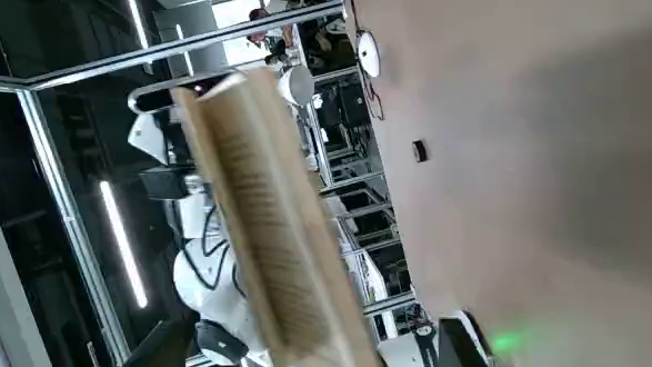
(1) how far sideways is the book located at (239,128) from the tool tip
Roughly is fine.
Solution: left by 4 cm
(2) Tell me the along-axis distance from the gripper's tips to the book. Roughly is fine.
Solution: 7 cm
